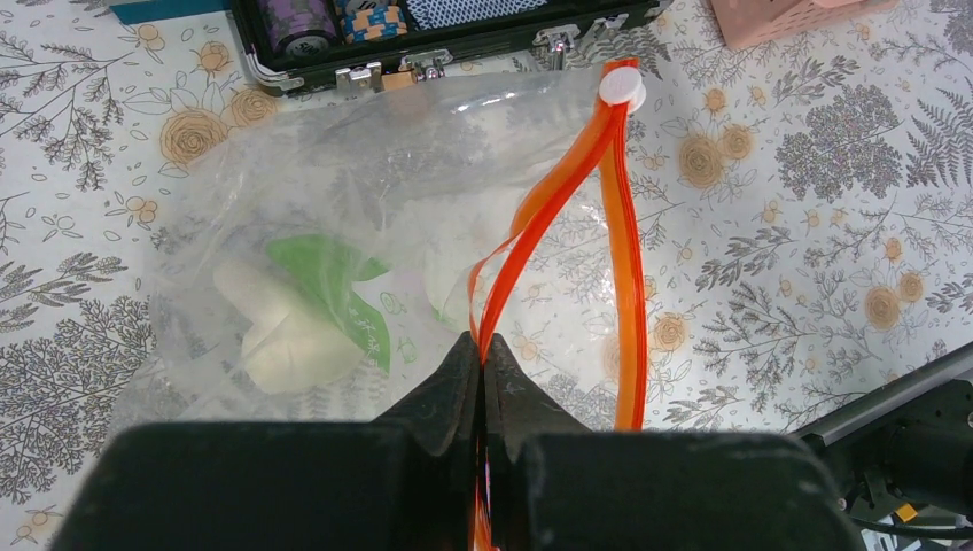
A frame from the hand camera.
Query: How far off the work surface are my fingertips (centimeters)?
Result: 18.7 centimeters
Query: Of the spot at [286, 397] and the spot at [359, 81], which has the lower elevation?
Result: the spot at [286, 397]
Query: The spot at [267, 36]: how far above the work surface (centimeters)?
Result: 3.4 centimeters
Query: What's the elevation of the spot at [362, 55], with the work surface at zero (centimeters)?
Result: 3.7 centimeters
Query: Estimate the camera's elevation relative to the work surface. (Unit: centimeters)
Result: 33.2 centimeters
